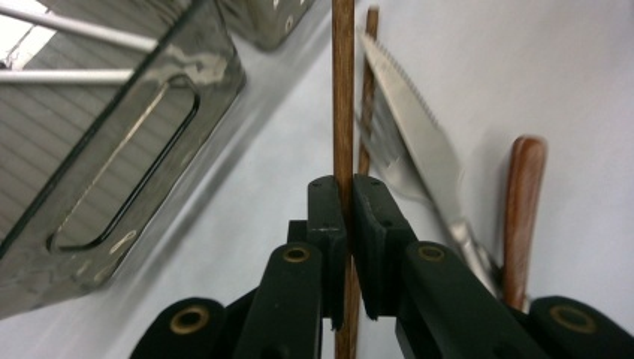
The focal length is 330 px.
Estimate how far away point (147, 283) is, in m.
0.174
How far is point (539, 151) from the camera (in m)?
0.164
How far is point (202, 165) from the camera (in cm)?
18.4
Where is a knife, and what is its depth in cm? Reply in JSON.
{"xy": [425, 139], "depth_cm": 17.1}
